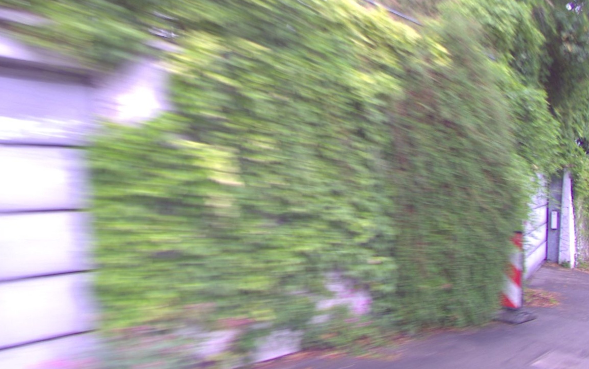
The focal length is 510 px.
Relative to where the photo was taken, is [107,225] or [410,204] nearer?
[107,225]

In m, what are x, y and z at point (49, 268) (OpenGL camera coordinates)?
(-1.65, -0.54, -3.19)

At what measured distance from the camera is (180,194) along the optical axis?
380 centimetres

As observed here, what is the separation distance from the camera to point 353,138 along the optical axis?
560 cm

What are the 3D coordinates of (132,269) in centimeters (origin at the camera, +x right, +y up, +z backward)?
(-115, -58, -347)

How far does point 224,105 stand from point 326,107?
3.97 ft

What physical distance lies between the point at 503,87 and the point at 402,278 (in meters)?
4.41

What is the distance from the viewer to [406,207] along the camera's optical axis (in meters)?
6.01

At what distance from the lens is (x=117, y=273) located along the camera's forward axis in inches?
134

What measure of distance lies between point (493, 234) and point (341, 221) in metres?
2.41

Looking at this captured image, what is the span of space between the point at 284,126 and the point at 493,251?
11.5 feet

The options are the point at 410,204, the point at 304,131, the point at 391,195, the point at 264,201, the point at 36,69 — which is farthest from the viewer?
the point at 410,204

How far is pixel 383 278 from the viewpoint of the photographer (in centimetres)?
582

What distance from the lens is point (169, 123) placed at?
12.0 feet

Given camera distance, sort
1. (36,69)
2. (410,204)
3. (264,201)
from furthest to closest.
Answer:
(410,204) > (264,201) > (36,69)

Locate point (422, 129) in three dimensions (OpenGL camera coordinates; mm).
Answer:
(1429, 586, -6058)

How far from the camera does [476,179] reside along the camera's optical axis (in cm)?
637

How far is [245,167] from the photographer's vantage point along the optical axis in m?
4.35

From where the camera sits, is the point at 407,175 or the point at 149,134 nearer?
the point at 149,134

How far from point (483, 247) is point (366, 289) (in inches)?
67.1

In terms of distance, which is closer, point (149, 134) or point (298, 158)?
point (149, 134)

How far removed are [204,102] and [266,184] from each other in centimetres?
97

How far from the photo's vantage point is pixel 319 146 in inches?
200
